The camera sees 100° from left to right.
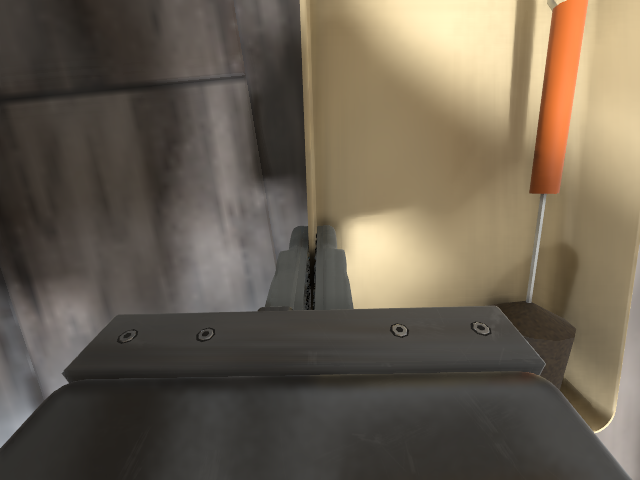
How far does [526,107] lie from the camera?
0.18 meters

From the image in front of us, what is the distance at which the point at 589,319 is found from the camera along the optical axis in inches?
7.30

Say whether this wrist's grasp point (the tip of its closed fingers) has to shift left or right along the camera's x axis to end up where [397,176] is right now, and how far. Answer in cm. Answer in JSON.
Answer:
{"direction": "right", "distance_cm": 5.3}

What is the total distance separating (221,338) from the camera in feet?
0.23

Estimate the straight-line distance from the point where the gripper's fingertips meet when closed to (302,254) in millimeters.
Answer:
35

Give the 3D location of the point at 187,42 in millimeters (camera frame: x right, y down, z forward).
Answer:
(-93, -139, 188)

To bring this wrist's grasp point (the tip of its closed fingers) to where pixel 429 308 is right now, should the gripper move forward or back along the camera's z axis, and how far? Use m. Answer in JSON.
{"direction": "back", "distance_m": 0.088}

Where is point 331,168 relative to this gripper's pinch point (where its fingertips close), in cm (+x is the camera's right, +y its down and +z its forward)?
(1.1, -4.4, 0.2)

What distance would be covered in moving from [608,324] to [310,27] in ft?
0.86

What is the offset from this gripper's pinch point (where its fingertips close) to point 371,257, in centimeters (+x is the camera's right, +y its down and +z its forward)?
(3.8, 1.2, 1.4)

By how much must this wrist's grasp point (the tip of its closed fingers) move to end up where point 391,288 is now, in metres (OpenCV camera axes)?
(0.052, 0.033, 0.019)

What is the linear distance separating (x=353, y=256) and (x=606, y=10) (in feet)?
0.72

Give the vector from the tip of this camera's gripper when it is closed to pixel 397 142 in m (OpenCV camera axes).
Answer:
(0.053, -0.062, 0.006)

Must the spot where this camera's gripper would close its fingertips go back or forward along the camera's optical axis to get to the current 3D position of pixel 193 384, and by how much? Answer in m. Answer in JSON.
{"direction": "back", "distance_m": 0.107}

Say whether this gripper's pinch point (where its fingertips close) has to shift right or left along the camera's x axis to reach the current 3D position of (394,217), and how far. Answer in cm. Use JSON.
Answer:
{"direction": "right", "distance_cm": 5.2}

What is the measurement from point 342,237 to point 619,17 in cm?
21.2

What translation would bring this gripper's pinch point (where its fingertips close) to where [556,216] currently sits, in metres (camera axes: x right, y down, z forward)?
(0.174, -0.017, 0.029)

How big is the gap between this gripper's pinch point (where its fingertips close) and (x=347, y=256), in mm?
27

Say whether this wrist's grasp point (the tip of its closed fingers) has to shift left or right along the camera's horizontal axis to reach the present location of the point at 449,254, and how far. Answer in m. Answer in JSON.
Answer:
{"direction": "right", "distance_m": 0.093}

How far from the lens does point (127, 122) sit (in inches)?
7.52
